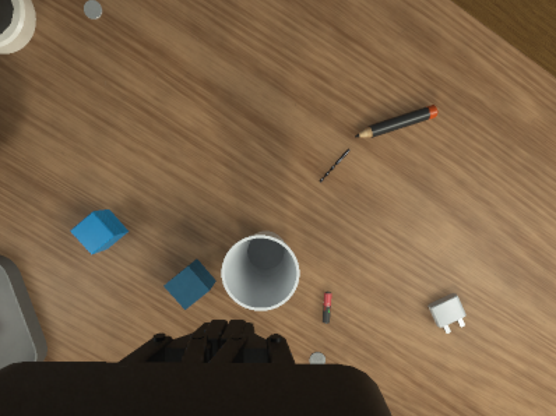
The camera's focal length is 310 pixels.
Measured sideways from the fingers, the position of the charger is 9.8 in to the right.
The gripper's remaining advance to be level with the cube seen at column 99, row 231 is 9.8 in.
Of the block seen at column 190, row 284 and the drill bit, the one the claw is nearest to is the block.
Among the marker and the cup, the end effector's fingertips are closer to the cup.
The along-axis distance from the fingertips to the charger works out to 11.5 in.
